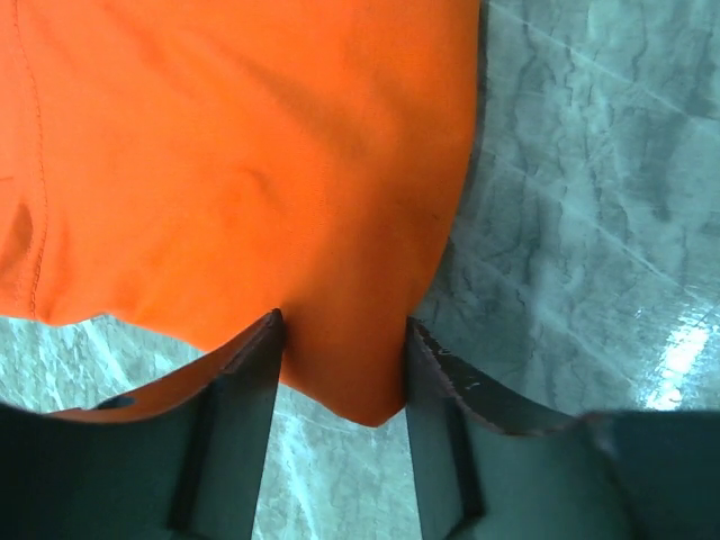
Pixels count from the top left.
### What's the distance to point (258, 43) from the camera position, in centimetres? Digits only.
15.1

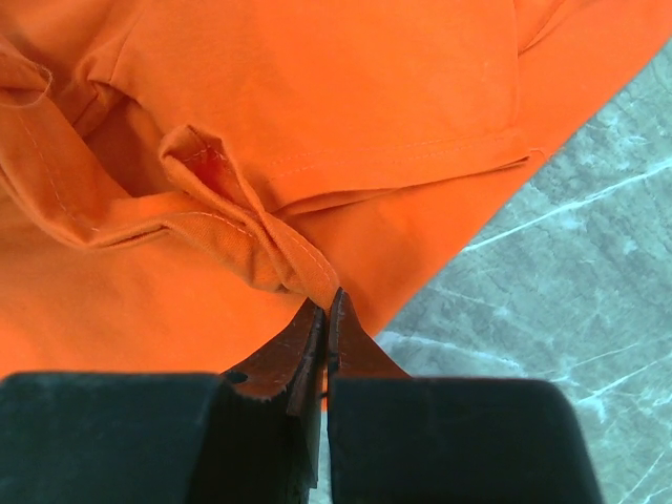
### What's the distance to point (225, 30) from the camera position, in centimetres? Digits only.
17.2

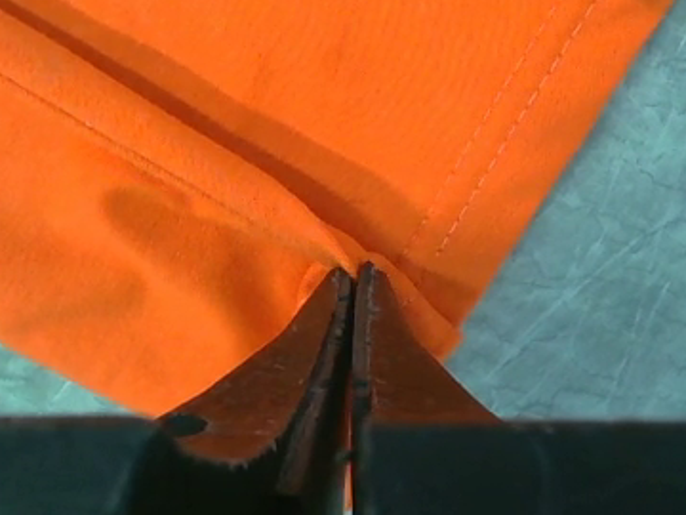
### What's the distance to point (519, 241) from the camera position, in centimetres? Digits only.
15.7

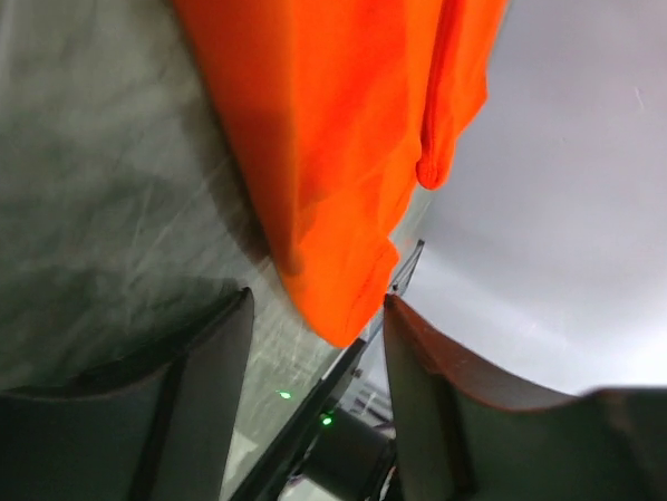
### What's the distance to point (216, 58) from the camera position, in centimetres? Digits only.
8.1

